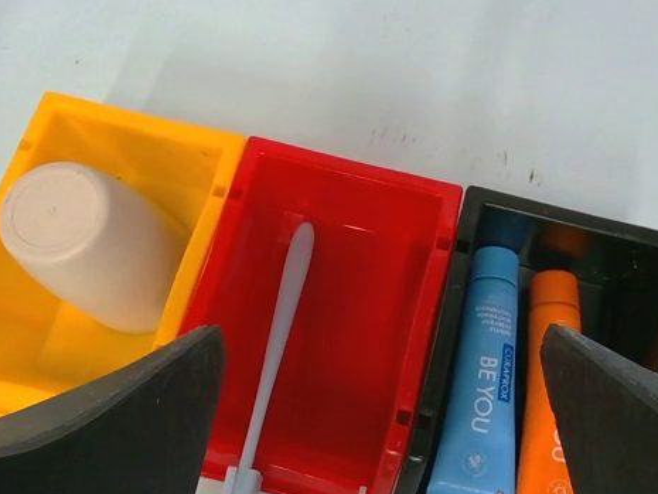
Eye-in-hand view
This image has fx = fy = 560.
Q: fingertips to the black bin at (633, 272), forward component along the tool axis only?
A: 118 millimetres
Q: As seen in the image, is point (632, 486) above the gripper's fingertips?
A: nope
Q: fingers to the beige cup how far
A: 175 millimetres
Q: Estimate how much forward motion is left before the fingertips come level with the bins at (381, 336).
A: 107 millimetres
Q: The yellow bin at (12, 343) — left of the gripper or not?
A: yep
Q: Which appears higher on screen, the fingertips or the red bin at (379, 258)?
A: the red bin at (379, 258)
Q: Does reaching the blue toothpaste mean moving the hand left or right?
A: right
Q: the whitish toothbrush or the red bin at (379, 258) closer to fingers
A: the whitish toothbrush
